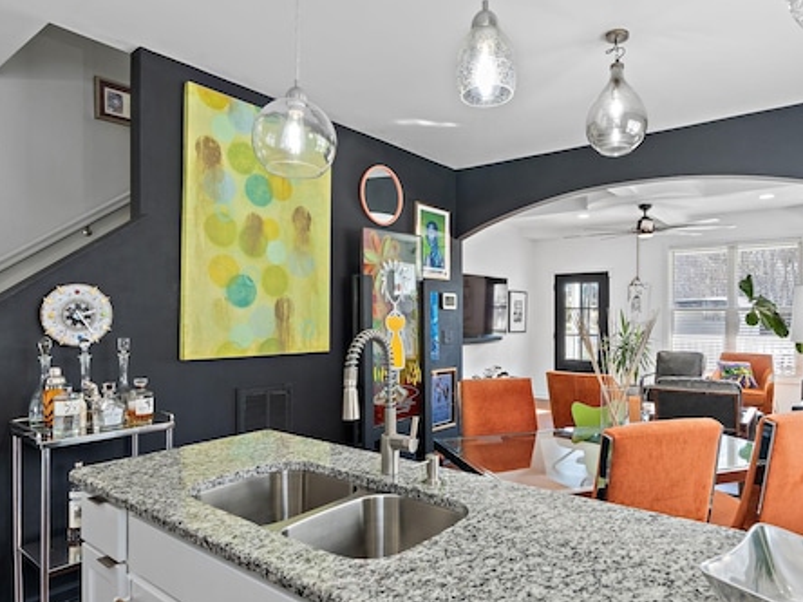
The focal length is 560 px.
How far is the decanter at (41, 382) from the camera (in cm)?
227.1
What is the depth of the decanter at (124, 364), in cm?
247.9
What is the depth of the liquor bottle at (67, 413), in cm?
219.1
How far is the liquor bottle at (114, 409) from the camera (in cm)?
233.4
